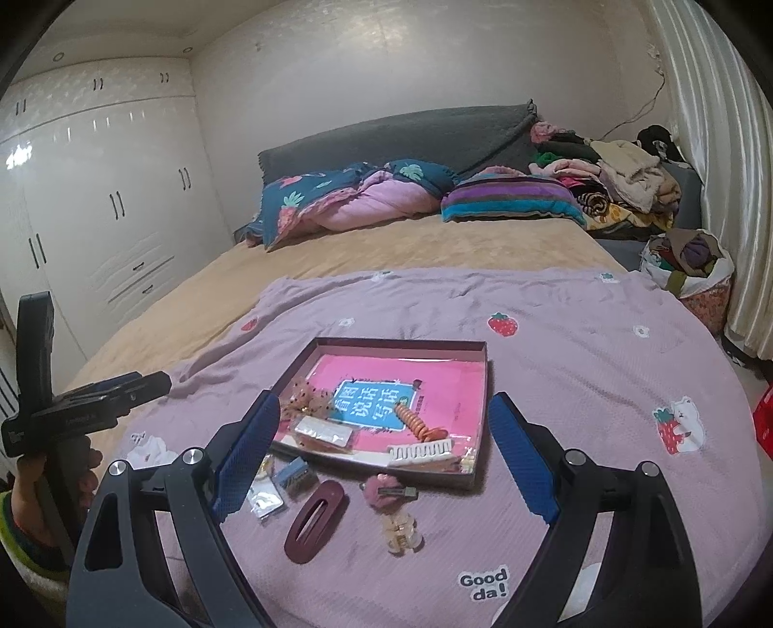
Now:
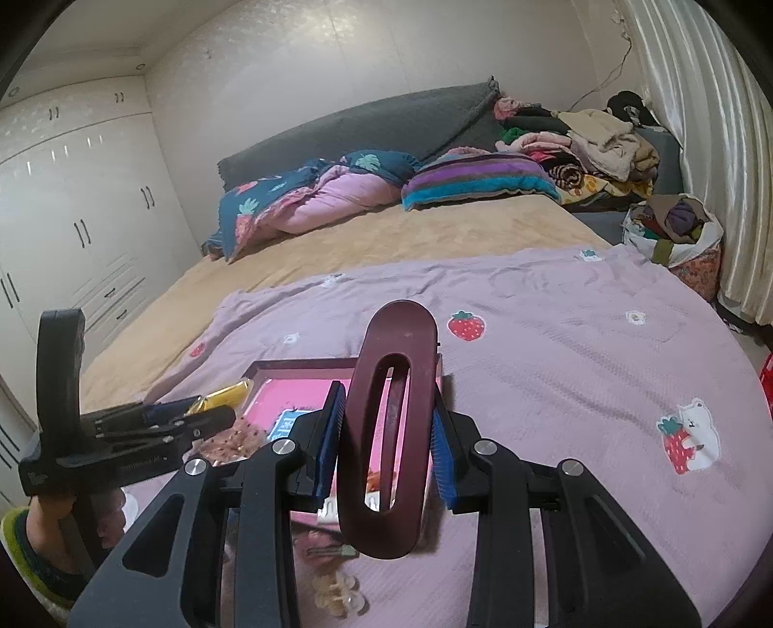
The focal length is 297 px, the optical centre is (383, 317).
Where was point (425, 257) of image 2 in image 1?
[464, 266]
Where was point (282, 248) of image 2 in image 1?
[323, 243]
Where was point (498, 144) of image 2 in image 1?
[532, 166]
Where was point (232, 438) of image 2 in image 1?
[296, 400]
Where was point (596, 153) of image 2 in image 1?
[623, 184]
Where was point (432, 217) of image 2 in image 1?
[468, 230]
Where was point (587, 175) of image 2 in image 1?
[613, 204]
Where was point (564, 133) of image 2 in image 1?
[594, 162]
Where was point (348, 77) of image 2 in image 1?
[393, 85]
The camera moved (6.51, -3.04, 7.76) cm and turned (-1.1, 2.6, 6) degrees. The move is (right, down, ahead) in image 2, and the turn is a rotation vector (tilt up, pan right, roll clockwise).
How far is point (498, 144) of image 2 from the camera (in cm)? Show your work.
Same point in image 1: (532, 166)
Lens distortion: too large to triangulate
Depth by eye ~ 157.5 cm
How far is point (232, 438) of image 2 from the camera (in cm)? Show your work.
Same point in image 1: (296, 400)
Lens distortion: too large to triangulate
Depth by eye ~ 32.2 cm
